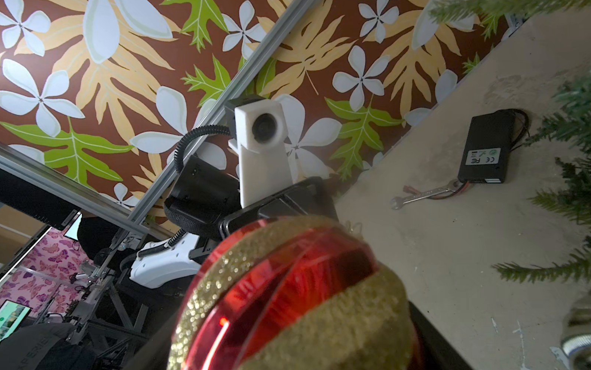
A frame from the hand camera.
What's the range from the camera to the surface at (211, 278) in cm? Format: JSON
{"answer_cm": 6.7}
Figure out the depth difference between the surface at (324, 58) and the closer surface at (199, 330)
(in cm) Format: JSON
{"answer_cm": 52.1}
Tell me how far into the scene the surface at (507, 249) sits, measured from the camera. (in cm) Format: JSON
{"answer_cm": 39.1}
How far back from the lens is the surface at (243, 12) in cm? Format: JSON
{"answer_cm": 50.4}
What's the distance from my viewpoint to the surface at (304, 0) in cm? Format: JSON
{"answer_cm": 50.1}
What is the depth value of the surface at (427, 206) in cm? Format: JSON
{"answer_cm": 52.2}
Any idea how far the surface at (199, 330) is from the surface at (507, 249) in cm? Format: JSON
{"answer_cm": 48.3}
